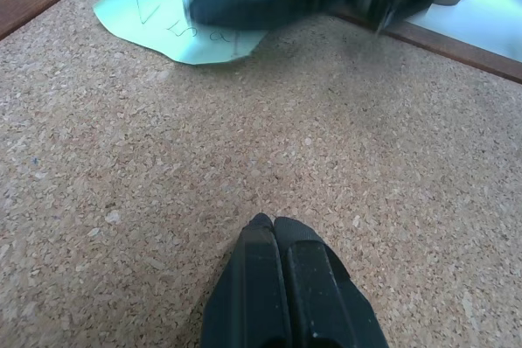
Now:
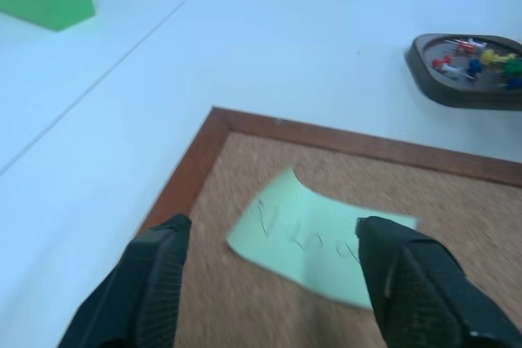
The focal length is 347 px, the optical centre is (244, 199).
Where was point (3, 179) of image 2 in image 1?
out of view
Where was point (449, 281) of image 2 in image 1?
on the gripper
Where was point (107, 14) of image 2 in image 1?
out of view
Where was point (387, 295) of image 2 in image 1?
on the gripper
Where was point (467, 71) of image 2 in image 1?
out of view
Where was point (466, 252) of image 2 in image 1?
[332, 66]
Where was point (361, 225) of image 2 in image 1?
on the gripper
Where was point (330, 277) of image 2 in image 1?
[195, 58]
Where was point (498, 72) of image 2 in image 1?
out of view
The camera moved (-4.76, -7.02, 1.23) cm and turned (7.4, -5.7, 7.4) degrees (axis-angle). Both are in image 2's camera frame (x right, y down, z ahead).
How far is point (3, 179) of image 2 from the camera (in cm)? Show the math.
Match in image 1: out of view, so can't triangulate
Estimated depth ≈ 19.2 cm
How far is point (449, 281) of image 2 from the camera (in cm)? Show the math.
Match in image 1: it moves with the camera, so can't triangulate
Estimated depth ≈ 6.4 cm
